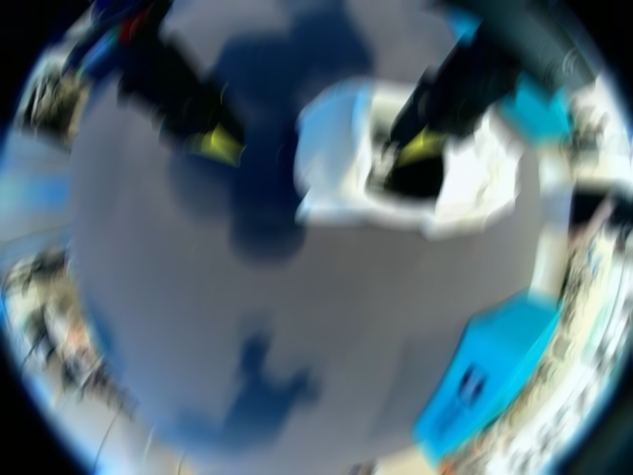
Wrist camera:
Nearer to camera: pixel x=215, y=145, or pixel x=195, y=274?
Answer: pixel x=215, y=145
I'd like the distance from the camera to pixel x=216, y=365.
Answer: 7.8 in
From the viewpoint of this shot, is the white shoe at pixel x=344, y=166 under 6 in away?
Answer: yes
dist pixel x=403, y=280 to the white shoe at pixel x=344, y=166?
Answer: 7.2 in
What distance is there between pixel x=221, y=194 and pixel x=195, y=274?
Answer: 3.3 in
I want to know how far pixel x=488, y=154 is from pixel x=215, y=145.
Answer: 7.9 in
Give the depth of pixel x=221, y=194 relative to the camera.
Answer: 7.0 in
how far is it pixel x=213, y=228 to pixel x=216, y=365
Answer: 6.8 in
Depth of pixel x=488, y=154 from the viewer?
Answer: 4.9 in
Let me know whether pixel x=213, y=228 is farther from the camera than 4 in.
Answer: yes
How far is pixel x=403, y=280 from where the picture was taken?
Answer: 8.9 in
